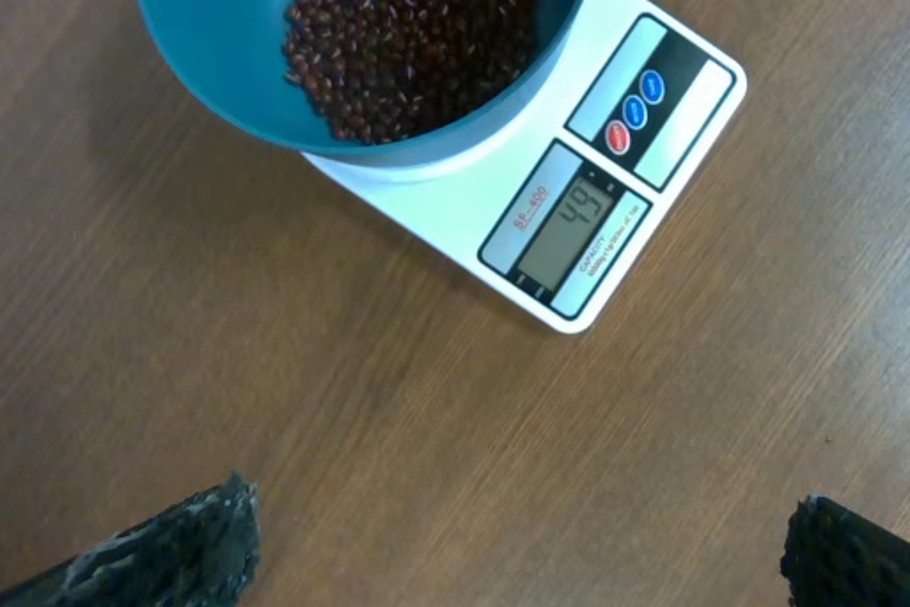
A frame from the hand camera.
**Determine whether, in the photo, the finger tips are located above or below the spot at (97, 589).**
Above.

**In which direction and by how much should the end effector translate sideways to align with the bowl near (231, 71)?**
Left by 12.0 cm.

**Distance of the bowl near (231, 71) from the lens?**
About 22.9 cm.

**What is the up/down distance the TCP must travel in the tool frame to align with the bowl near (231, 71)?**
Up by 6.1 cm.

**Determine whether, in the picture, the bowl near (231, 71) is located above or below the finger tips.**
Above.

